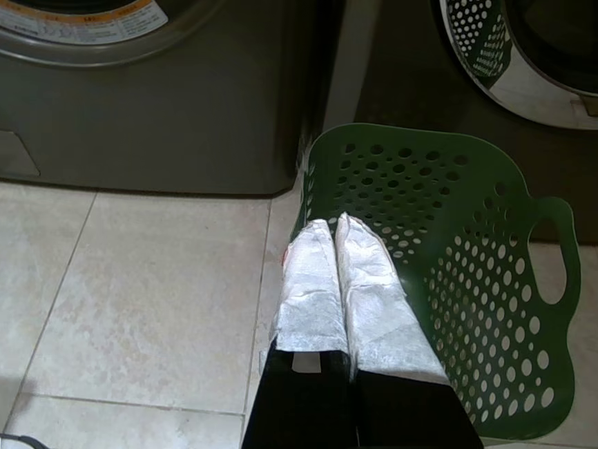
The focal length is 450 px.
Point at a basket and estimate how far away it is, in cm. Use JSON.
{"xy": [474, 276], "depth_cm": 63.5}
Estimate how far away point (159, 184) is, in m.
0.82
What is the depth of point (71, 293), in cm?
73.4
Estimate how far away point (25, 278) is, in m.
0.74
